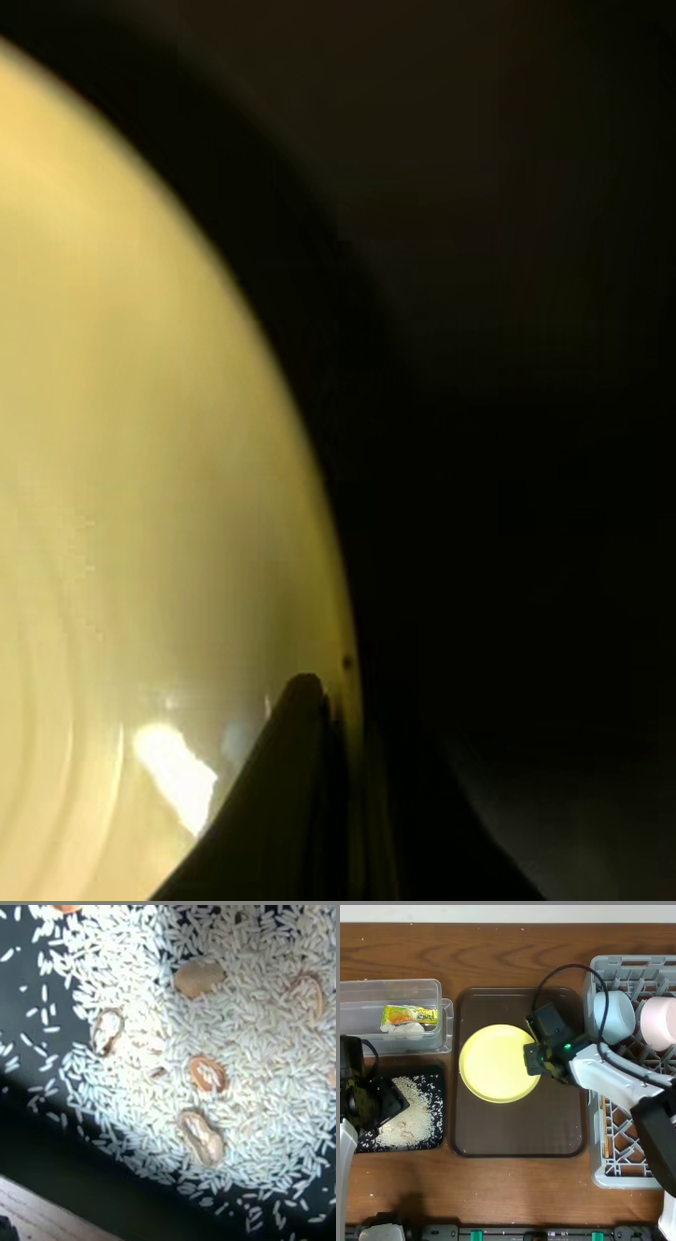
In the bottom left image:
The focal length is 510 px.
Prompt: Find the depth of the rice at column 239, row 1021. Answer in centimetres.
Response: 20.8

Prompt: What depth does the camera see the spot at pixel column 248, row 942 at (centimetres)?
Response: 20.2

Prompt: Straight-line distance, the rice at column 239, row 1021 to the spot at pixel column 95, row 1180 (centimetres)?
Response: 8.8

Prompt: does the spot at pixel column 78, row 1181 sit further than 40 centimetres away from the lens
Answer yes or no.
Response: no

